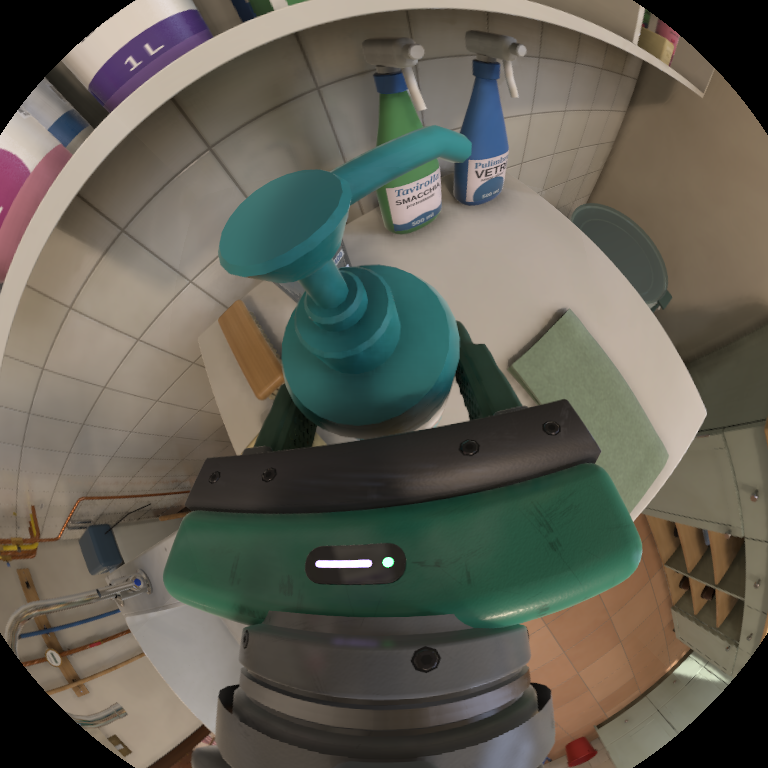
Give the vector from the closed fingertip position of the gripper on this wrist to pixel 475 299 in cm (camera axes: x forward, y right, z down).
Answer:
(15.3, 10.9, -8.2)

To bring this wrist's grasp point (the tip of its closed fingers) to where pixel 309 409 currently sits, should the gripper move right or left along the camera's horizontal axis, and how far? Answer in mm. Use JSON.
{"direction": "left", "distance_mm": 24}

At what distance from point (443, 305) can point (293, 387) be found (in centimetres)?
5.9

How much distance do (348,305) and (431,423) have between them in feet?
0.282

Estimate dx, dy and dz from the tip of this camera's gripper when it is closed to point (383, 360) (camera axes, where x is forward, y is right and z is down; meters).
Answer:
(-0.069, 0.001, 0.011)

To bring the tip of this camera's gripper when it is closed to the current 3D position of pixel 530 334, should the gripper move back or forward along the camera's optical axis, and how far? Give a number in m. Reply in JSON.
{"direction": "forward", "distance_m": 0.133}

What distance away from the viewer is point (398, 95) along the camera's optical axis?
0.519ft

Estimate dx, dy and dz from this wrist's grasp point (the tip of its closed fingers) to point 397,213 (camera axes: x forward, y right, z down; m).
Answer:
(0.148, 0.018, -0.195)

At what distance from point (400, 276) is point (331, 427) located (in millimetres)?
58

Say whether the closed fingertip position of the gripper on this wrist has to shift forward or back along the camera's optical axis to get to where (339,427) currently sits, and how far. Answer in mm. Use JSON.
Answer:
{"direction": "back", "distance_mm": 63}

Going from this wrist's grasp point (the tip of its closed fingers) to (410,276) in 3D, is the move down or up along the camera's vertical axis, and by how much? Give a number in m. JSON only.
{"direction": "up", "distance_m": 0.020}

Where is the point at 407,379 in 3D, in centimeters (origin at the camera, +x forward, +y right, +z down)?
(8.4, 0.7, -0.1)

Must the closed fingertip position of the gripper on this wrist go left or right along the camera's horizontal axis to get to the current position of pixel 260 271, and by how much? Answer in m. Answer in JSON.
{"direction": "left", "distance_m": 0.017}

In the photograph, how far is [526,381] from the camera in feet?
0.867

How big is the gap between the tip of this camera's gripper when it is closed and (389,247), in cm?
25.3

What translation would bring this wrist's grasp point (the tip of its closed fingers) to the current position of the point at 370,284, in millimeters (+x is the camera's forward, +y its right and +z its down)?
(-80, -3, -9)

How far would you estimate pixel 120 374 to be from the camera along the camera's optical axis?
0.358 metres

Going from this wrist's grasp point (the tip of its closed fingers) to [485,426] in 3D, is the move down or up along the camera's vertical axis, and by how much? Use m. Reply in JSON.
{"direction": "down", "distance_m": 0.029}

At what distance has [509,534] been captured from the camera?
4.0cm

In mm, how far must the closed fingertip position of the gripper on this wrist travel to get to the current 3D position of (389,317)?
82
